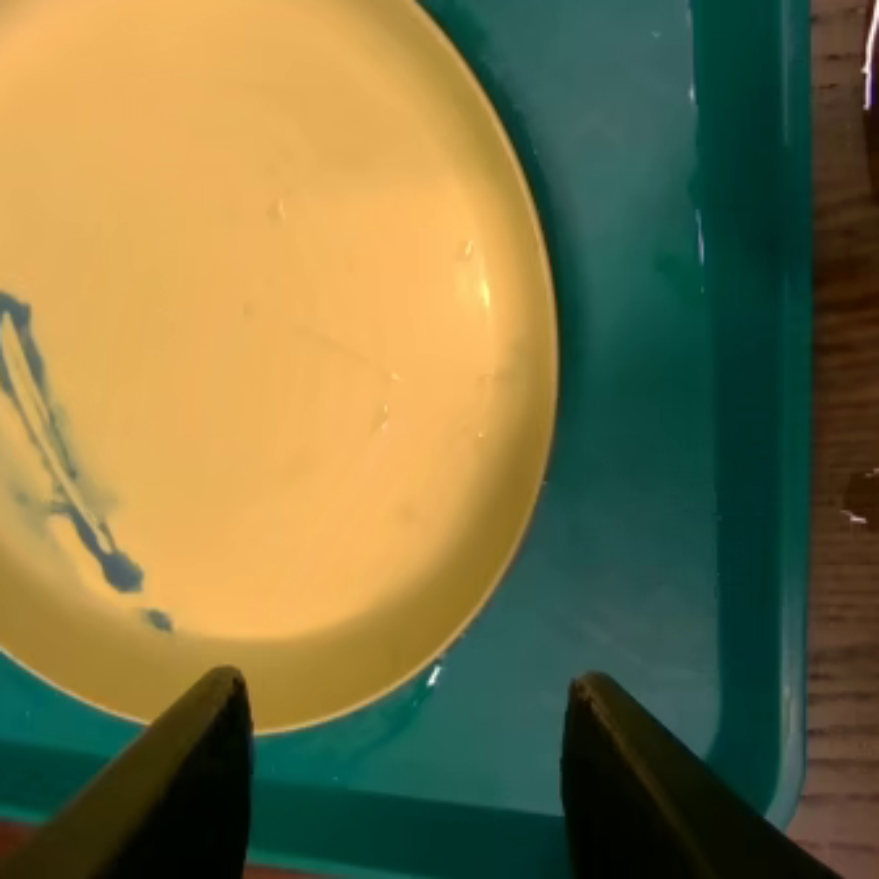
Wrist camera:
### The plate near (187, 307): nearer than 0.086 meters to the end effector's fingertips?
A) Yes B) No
B

